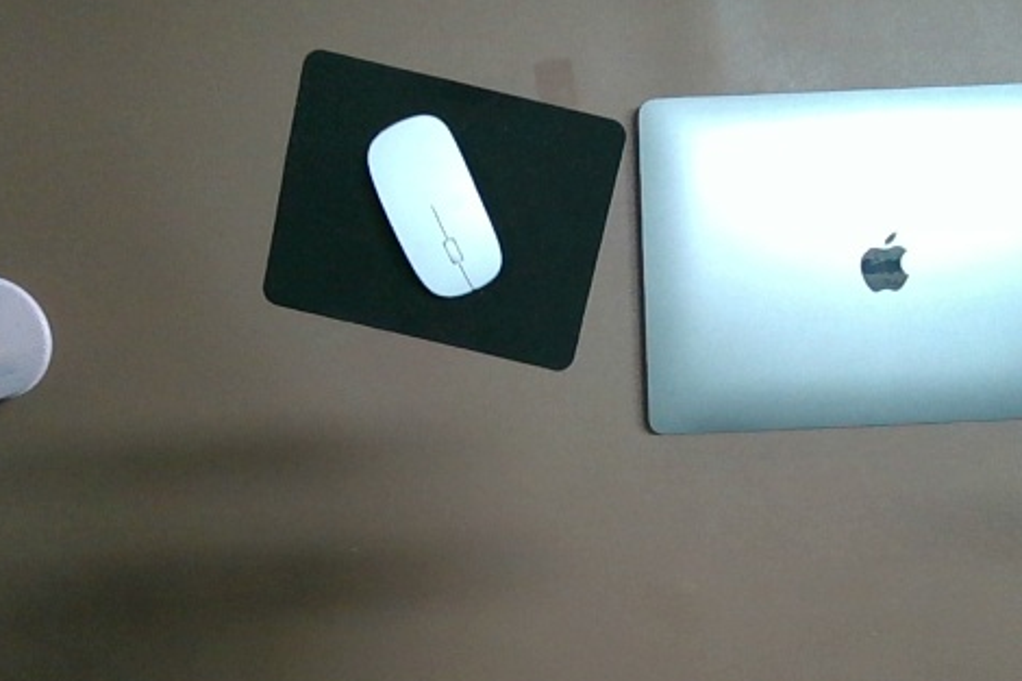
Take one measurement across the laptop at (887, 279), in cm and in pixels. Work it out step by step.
Real size ≈ 20.9 cm
Opposite edges: (880, 91), (894, 422)
Apparent size = √((894 - 880)² + (422 - 91)²) = 331 px
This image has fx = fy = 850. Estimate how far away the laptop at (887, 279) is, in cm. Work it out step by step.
Distance = focal length × real size / apparent size = 850 × 20.9 / 331 = 53.7 cm
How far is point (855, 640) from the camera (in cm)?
58.4
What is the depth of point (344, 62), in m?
0.522
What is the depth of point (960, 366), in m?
0.546
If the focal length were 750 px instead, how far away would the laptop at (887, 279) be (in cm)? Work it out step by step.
Distance = focal length × real size / apparent size = 750 × 20.9 / 331 = 47.4 cm
